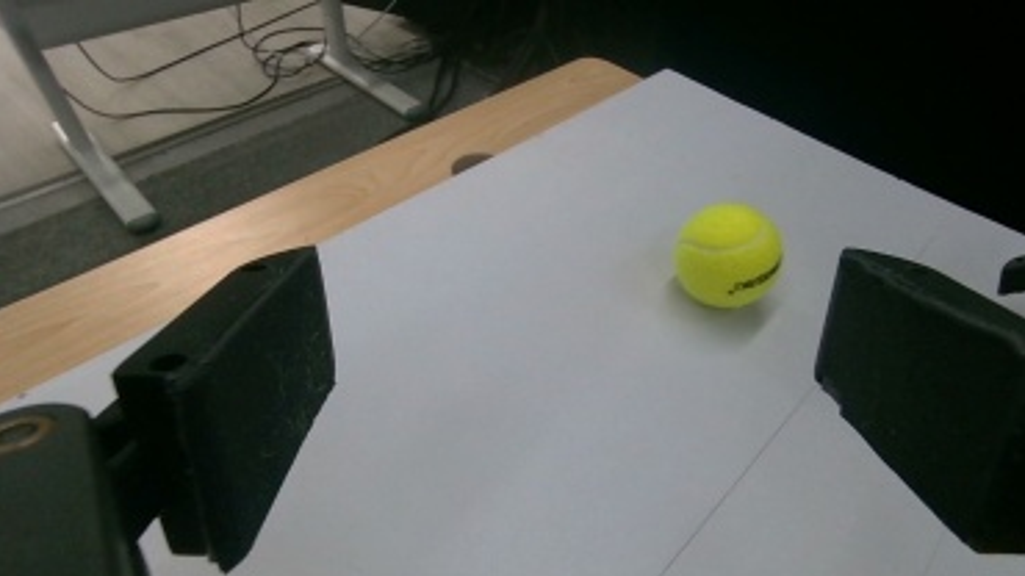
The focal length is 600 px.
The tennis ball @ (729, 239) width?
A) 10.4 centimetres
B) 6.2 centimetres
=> B)
